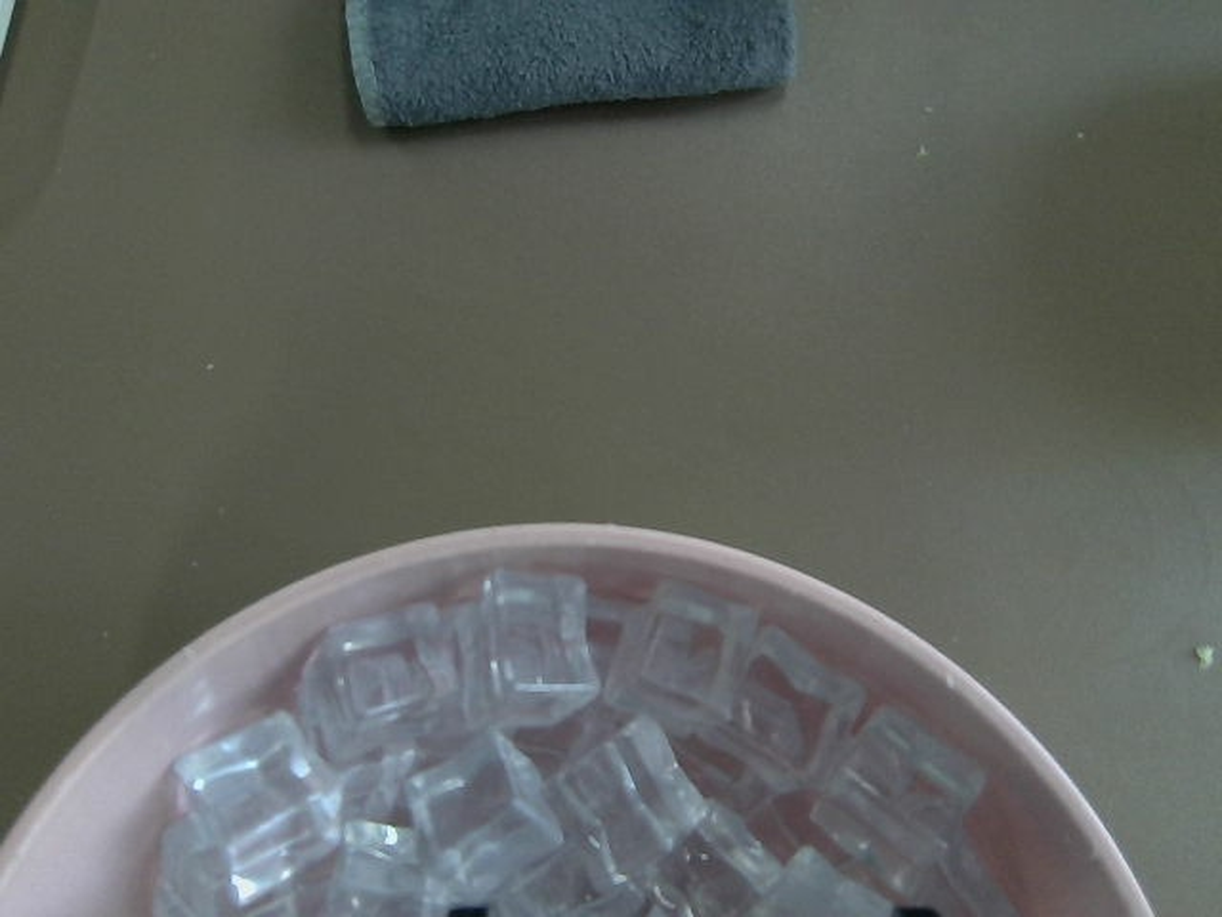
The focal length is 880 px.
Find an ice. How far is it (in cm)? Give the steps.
Pixel: (482, 816)
Edge pixels: (427, 850), (541, 780)
Size in pixels = √((541 - 427)² + (850 - 780)²) = 134 px
Physical size ≈ 2.6 cm
Depth = focal length × physical size / size in pixels = 880 × 2.6 / 134 = 17.1 cm
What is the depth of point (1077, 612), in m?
0.241
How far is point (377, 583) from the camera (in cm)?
14.6
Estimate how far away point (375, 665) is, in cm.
16.1
